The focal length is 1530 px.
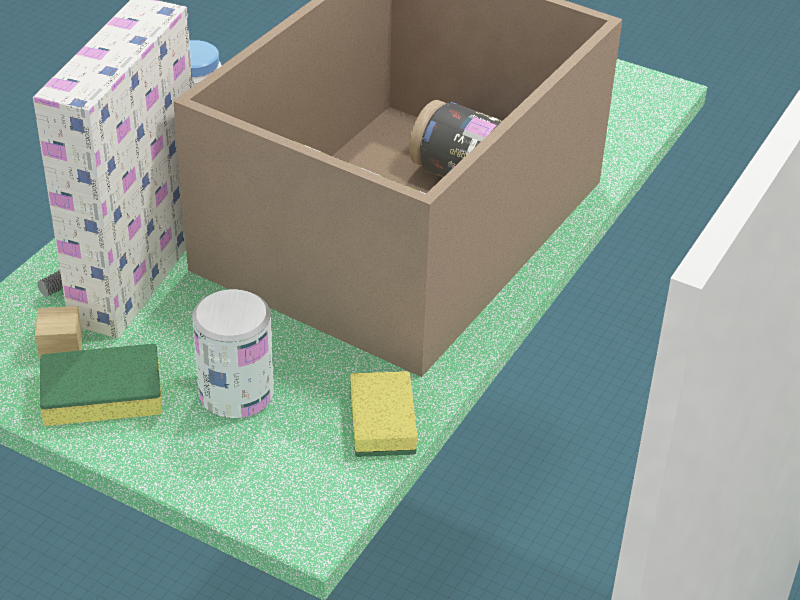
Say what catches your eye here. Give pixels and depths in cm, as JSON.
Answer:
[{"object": "cube", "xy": [58, 330], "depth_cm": 152.4}, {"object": "can", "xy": [233, 353], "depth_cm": 143.3}]

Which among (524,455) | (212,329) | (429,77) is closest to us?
(212,329)

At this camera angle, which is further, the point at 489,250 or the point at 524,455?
the point at 524,455

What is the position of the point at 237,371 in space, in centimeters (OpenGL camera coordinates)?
(-15.4, -6.8, -144.9)

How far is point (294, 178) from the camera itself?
4.867 feet

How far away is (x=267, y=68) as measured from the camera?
162.6cm

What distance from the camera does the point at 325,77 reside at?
174.1 centimetres

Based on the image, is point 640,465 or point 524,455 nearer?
point 640,465

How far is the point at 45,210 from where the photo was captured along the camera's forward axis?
3.21 meters

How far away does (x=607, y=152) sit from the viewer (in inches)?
72.84

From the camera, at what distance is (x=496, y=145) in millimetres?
1486

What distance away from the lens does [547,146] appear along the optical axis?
63.30 inches

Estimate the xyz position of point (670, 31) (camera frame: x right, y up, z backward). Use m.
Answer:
(0.678, 0.673, -3.824)

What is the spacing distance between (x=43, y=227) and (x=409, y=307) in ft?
6.04

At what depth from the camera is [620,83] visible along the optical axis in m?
1.97

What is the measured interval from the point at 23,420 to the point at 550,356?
1.57 metres

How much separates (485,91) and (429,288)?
41.4 centimetres

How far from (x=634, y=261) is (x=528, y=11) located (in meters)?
1.49
